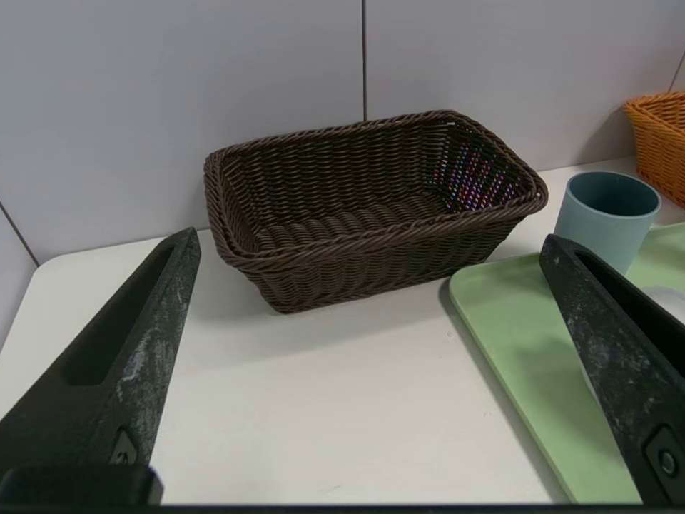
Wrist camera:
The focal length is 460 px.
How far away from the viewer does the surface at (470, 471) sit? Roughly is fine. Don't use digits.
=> Three hundred nineteen millimetres.
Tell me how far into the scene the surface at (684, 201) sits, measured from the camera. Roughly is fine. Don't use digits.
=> Five hundred thirty-nine millimetres.
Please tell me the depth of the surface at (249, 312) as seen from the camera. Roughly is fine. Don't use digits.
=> Four hundred forty-eight millimetres.
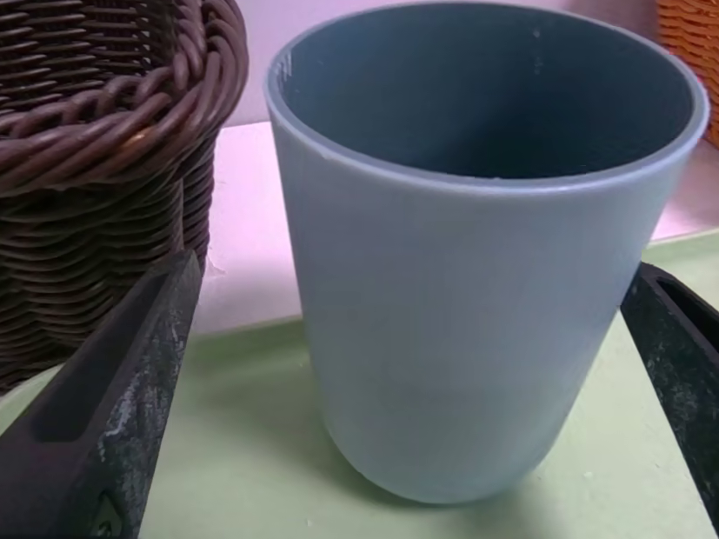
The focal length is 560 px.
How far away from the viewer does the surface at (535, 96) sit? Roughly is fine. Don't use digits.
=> One hundred twenty millimetres.
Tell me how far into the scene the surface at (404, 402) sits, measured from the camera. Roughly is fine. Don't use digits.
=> One hundred ten millimetres.
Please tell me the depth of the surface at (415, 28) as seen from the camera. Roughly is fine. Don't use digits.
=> One hundred eighteen millimetres.
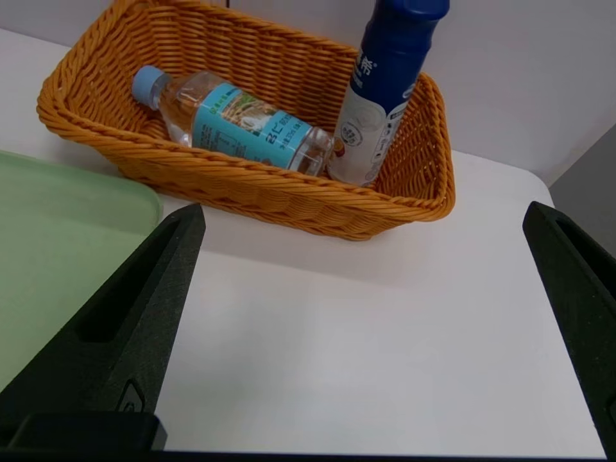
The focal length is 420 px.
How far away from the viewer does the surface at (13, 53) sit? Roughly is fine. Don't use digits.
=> Four hundred fourteen millimetres.
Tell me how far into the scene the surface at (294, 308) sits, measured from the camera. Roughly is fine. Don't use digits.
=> Three hundred eighteen millimetres.
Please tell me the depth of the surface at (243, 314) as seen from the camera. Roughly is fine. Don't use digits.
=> Three hundred six millimetres.
